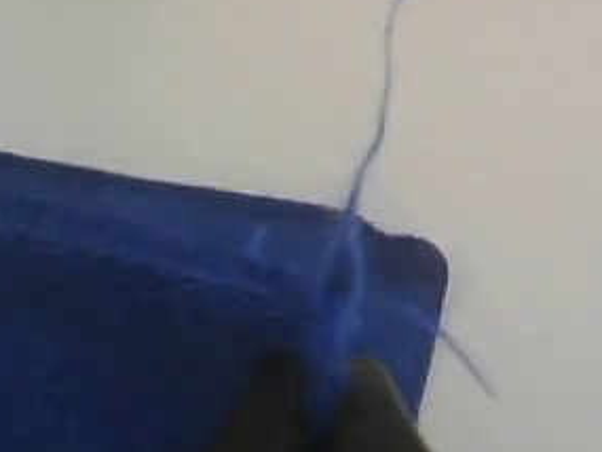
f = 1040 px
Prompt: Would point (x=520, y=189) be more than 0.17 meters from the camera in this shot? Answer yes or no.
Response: Yes.

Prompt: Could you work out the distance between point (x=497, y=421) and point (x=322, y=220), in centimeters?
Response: Looks like 8 centimeters.

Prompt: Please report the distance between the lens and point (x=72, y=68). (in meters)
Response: Maybe 0.38 meters.

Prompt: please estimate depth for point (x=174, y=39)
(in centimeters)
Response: It's 38 centimeters away.

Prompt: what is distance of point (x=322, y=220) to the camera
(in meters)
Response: It's roughly 0.34 meters from the lens.

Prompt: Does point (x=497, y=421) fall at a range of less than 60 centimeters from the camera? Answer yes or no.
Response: Yes.

